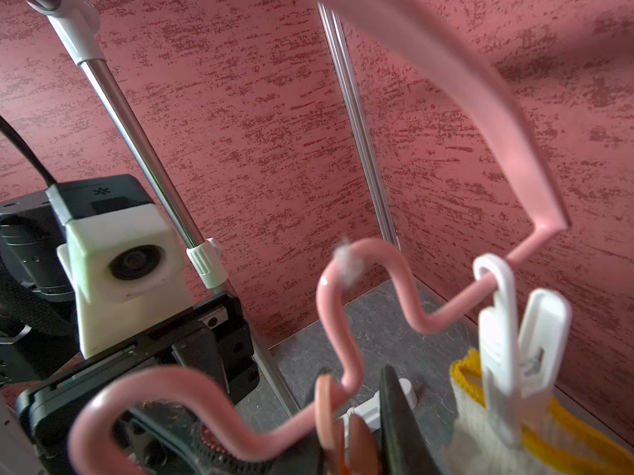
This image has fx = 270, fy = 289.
Work out how far left or right the white end clip at (521, 381) is from the claw. Give it in cm. Use signs: + is left. -> -5.5
Determine the vertical component, in the gripper camera image, of the white end clip at (521, 381)'s offset from the gripper's pointing line. Give it in cm. Positive means down. -> -0.5
What's the z-distance of the white end clip at (521, 381) from the camera (cm)? -> 9.1
